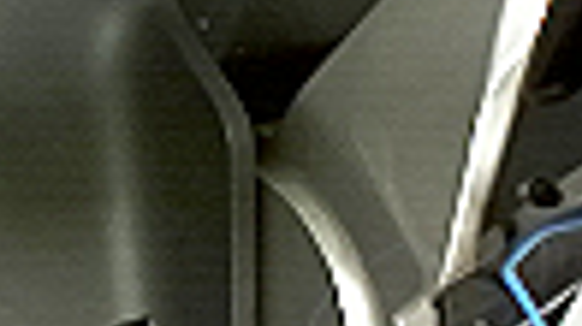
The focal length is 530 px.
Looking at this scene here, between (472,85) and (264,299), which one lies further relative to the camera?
(264,299)

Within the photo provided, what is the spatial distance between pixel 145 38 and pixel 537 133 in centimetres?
12.7

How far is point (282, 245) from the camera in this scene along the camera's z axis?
198mm

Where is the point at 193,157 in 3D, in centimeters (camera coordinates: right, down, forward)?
(-3.5, -0.2, 18.9)

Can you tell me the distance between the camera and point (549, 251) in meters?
0.232

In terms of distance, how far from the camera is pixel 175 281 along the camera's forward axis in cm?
20.9

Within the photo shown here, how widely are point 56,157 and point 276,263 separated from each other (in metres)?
0.090

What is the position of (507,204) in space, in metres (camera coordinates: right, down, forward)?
(0.057, 0.011, 0.153)

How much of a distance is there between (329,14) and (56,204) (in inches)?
7.15

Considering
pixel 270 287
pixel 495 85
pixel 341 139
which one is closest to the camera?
pixel 495 85

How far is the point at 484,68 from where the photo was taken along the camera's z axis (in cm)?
14.7

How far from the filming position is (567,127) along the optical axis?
0.468 ft

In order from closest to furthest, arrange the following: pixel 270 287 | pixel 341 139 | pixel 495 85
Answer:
pixel 495 85 < pixel 341 139 < pixel 270 287

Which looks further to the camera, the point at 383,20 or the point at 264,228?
the point at 264,228

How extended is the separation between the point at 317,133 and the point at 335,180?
17 mm

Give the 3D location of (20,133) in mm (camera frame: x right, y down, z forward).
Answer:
(-93, -10, 172)

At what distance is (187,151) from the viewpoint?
0.621 feet

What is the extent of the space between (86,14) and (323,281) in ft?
0.409

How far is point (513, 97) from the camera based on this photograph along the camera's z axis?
14.7 centimetres

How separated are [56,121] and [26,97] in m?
0.013

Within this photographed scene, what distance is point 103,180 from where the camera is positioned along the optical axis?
19.4cm

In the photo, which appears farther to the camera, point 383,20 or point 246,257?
point 246,257

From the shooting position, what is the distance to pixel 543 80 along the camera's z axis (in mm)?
150
